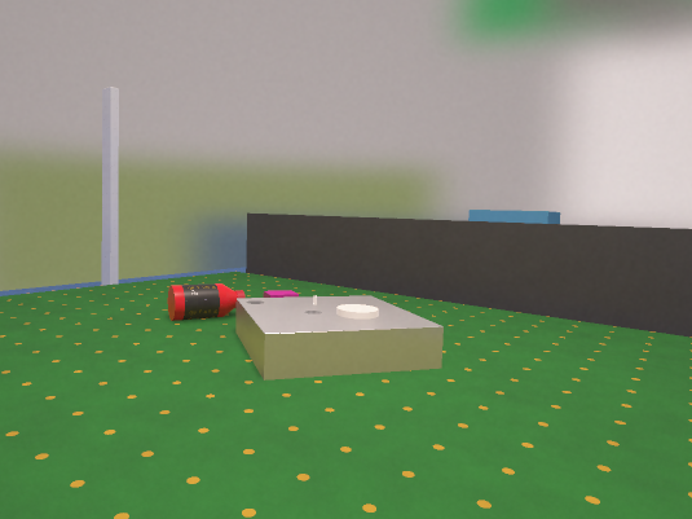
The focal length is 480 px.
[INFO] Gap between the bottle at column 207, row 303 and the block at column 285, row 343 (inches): 3.0
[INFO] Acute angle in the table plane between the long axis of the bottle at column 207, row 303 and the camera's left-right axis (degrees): 32
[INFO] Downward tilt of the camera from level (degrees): 5
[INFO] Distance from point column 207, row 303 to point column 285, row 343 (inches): 11.1
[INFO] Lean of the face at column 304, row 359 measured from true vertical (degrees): 0
